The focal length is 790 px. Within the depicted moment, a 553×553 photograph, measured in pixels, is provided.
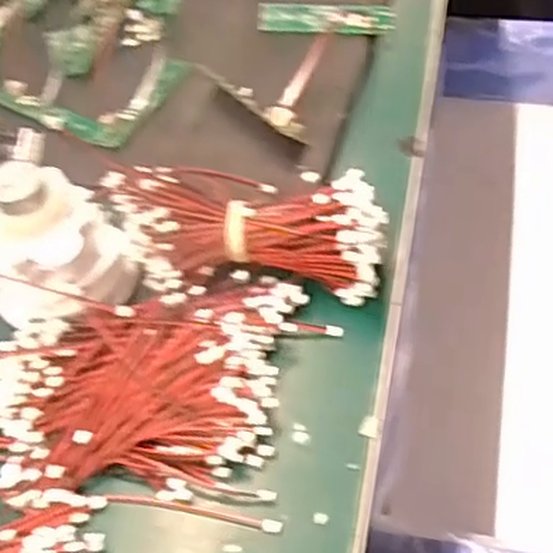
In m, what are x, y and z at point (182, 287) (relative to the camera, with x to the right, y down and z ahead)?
(-0.046, 0.005, 0.391)

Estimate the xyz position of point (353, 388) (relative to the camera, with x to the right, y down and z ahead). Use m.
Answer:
(0.036, 0.053, 0.371)

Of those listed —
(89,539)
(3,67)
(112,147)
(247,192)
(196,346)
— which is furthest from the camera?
(3,67)

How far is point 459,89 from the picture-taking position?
2.535 ft

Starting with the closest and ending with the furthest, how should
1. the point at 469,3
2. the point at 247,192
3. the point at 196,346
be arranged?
1. the point at 196,346
2. the point at 247,192
3. the point at 469,3

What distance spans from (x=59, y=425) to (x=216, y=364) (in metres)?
0.074

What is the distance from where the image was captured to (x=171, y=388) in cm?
35.4

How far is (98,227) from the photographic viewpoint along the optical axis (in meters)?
0.386

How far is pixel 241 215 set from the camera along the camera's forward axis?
39.1 centimetres

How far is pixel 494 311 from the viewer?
2.270 ft

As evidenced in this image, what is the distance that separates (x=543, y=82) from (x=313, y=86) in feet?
1.292

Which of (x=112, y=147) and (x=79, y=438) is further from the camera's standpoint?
(x=112, y=147)

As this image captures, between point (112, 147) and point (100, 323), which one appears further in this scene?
point (112, 147)

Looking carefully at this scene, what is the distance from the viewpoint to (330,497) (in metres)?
0.343

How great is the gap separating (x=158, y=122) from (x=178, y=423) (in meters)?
0.198

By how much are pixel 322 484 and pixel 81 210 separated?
168mm

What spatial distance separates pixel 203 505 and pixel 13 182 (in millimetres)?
165

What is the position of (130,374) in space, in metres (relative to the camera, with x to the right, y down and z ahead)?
(-0.066, 0.045, 0.361)

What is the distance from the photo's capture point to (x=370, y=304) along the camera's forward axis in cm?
39.4

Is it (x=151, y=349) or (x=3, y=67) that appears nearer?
(x=151, y=349)

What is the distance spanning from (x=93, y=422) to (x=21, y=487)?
1.79 inches

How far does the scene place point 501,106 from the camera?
0.786 metres

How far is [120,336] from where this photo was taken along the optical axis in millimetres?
369
